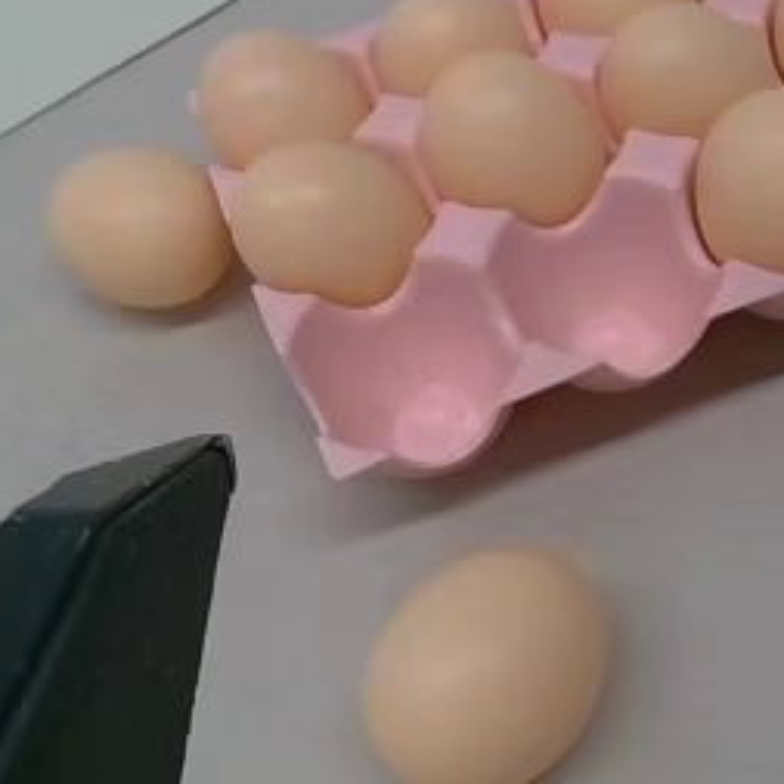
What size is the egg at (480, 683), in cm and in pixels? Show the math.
Physical span ≈ 4.7 cm
Edges: (404, 779), (572, 568)
Span in pixels = √((572 - 404)² + (779 - 568)²) = 270 px
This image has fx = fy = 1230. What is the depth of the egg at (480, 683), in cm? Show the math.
Depth = focal length · physical span / span in pixels = 1230 · 4.7 / 270 = 21.4 cm
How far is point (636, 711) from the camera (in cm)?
22.5
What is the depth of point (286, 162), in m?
0.266
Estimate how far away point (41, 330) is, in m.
0.300
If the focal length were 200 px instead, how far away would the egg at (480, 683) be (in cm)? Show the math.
Depth = focal length · physical span / span in pixels = 200 · 4.7 / 270 = 3.5 cm
